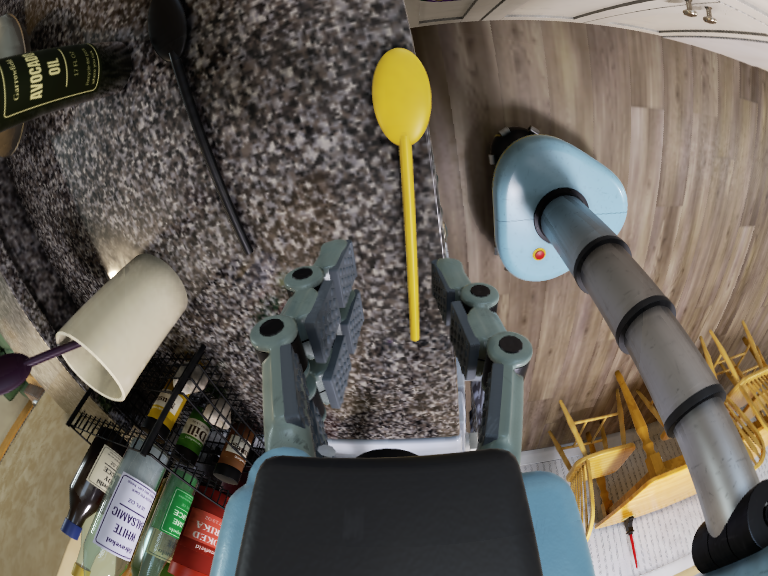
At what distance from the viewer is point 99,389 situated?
0.27m

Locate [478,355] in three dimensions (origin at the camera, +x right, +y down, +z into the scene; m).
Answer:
(0.031, 0.022, 0.103)

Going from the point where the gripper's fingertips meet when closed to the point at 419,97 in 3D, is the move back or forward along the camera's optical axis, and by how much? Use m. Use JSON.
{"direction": "forward", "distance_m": 0.070}

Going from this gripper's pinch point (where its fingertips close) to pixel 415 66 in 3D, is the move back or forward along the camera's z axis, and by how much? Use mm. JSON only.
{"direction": "forward", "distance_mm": 57}

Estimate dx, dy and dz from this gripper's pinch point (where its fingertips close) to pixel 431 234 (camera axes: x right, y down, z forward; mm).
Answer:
(38, -49, 147)

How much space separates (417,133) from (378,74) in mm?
55

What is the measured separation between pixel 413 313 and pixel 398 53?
24.0 centimetres

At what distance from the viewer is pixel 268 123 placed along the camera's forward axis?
0.798 feet

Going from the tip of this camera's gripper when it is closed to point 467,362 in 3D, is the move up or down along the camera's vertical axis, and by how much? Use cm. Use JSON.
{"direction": "down", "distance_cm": 2.4}

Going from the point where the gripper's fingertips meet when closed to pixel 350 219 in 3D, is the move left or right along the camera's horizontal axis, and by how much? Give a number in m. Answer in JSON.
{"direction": "left", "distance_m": 0.035}

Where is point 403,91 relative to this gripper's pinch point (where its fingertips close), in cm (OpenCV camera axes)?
(0.9, -14.5, 6.8)

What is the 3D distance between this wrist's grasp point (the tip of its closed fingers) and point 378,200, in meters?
0.15

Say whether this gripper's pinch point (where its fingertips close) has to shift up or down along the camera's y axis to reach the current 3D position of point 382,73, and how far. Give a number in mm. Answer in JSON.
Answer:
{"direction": "up", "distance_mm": 158}

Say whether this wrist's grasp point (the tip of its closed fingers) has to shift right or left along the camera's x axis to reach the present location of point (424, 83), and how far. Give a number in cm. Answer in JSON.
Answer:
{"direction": "right", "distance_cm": 2.5}

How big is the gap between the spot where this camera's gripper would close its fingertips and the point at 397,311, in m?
0.20

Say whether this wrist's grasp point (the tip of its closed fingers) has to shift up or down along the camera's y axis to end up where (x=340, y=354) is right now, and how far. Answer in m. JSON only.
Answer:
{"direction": "down", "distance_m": 0.025}

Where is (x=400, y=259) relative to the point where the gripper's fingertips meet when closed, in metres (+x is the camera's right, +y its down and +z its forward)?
(0.011, -0.027, 0.165)

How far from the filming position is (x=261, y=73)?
218 millimetres

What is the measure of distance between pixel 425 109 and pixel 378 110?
0.04 m

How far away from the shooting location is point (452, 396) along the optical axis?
0.43 m
